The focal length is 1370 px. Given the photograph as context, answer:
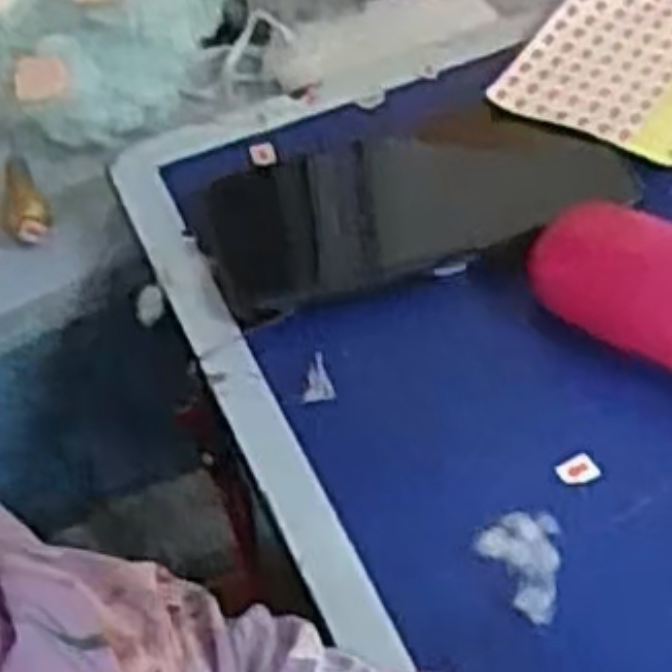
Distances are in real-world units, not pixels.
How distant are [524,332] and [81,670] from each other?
0.24 metres

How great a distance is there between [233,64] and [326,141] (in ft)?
0.31

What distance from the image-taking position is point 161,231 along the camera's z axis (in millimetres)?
554

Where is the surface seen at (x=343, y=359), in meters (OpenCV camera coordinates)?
(0.003, 0.009, 0.500)

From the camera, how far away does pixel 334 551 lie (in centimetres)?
45.1

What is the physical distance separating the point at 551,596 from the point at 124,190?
258mm

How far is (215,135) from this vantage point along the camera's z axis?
0.59 metres

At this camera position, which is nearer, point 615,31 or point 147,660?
point 147,660

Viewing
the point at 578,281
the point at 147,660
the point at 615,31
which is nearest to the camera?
the point at 147,660

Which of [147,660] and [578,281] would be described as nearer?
[147,660]

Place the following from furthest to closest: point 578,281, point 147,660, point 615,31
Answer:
point 615,31
point 578,281
point 147,660

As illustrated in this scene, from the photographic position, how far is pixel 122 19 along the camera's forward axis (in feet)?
1.98

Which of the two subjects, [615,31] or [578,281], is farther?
[615,31]

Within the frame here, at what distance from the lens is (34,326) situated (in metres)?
0.58

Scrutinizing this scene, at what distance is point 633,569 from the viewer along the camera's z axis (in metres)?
0.43

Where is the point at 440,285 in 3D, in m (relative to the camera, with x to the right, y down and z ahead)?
(0.039, -0.019, 0.519)

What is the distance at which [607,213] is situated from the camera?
0.50 metres

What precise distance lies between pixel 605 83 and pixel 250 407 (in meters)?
0.21

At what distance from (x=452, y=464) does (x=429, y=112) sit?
185mm

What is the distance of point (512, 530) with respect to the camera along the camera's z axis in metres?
0.44

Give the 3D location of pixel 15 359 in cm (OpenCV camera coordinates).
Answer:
(-13.7, 1.1, 58.9)

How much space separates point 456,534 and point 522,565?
0.03m

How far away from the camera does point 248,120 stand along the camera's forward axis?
602mm
